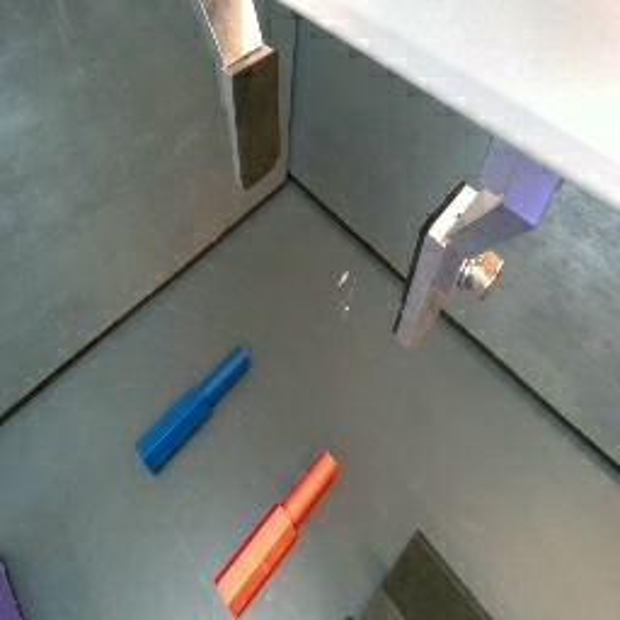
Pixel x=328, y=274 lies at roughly 14.9 inches from the camera.
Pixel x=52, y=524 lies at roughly 10.8 inches from the camera.
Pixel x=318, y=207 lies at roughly 16.7 inches from the camera.
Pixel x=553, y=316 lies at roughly 12.0 inches from the camera.
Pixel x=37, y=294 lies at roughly 12.3 inches from the camera.
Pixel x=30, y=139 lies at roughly 12.0 inches from the camera.
